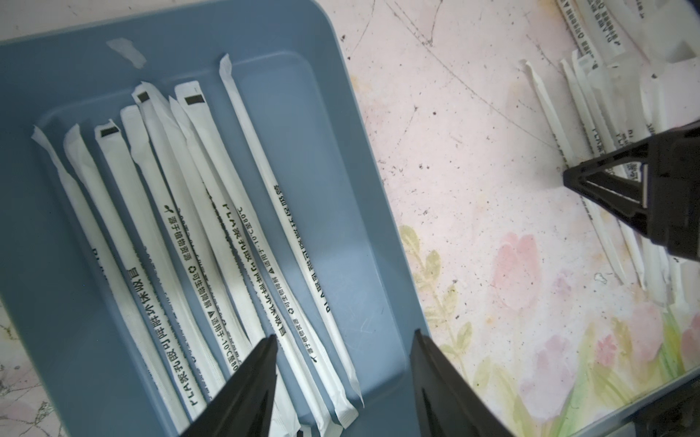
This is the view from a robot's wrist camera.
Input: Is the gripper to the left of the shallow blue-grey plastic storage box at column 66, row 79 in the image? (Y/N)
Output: N
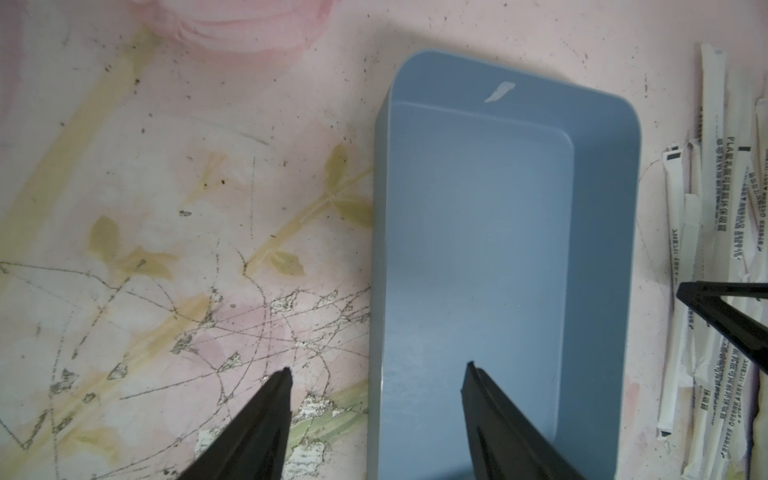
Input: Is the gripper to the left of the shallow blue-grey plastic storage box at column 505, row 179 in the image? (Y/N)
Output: Y
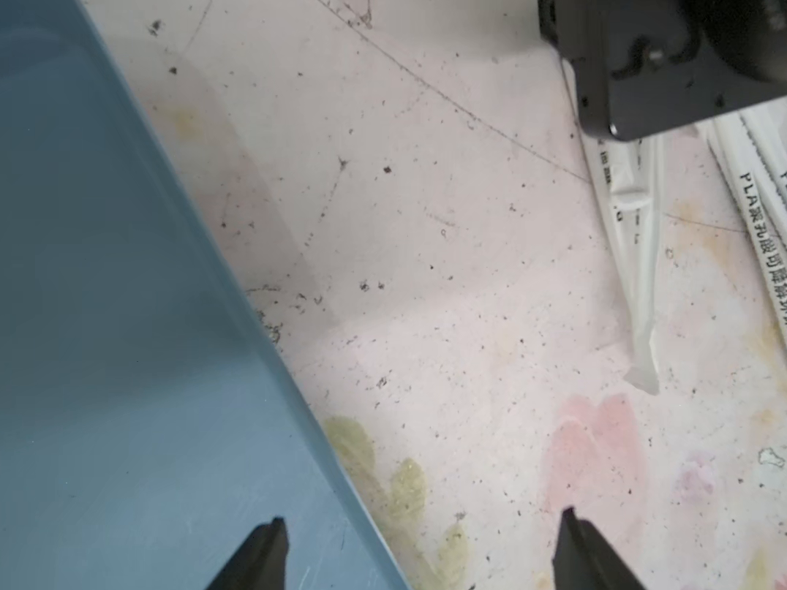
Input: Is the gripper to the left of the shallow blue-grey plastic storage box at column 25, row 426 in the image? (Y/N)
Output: N
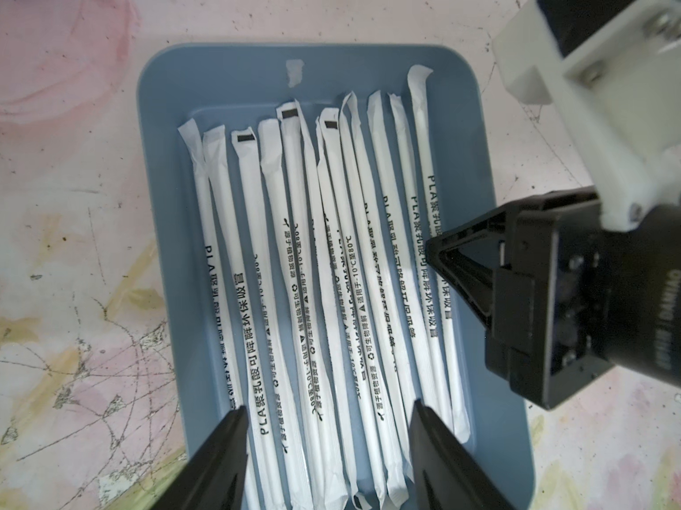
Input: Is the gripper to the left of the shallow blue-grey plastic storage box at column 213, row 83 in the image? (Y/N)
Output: N
